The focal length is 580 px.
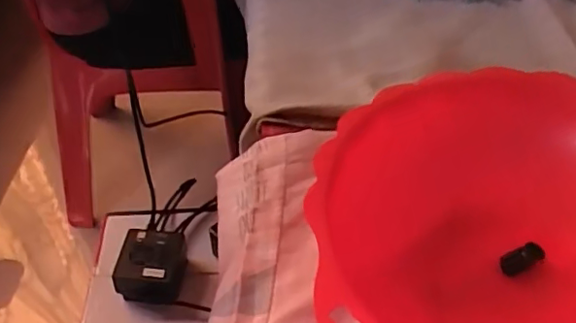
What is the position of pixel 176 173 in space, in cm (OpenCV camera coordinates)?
(-24.0, 2.5, 124.5)

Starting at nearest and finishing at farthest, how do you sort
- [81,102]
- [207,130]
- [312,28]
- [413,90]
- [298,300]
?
[298,300] → [413,90] → [312,28] → [81,102] → [207,130]

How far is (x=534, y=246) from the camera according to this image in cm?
36.0

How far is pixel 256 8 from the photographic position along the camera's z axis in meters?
0.621

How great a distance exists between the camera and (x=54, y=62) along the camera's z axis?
872 mm

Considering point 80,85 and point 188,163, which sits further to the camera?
point 188,163

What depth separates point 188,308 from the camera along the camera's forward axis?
69.6cm

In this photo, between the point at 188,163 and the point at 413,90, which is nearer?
the point at 413,90

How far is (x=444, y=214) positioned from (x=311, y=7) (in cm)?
29.6

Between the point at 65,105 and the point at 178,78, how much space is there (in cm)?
21.2

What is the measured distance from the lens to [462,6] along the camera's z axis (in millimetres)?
589

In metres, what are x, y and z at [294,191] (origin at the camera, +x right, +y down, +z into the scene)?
(0.005, 0.021, 0.402)

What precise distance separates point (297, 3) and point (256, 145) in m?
0.210

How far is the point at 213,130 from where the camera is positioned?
1161 millimetres

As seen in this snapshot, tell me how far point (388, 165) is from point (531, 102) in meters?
0.103

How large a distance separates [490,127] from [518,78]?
3.6 centimetres

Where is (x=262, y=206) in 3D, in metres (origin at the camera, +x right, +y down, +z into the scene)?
(-0.017, 0.030, 0.390)

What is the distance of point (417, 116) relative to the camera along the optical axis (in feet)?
1.222

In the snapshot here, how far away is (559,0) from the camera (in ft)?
1.964

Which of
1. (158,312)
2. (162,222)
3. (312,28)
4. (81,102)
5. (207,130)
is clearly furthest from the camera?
(207,130)

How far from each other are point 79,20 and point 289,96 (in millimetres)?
397

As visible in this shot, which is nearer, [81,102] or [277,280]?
[277,280]

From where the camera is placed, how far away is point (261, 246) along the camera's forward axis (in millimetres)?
371
